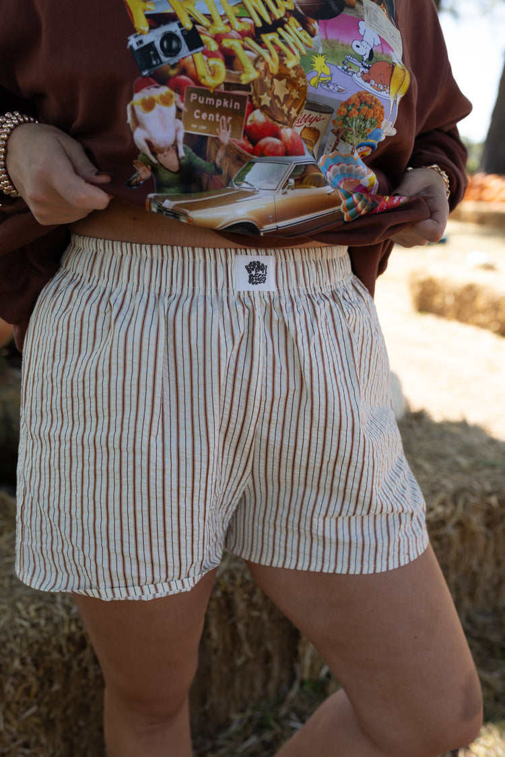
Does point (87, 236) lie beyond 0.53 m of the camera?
yes

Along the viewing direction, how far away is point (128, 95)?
~1.088 m

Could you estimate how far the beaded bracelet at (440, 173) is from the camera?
~1.320 m

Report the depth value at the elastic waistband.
~1.154 m

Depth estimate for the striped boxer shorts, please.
~1.144 m

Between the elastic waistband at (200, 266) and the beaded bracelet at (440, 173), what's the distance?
~0.367 m

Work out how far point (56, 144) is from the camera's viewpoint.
~1.105 m

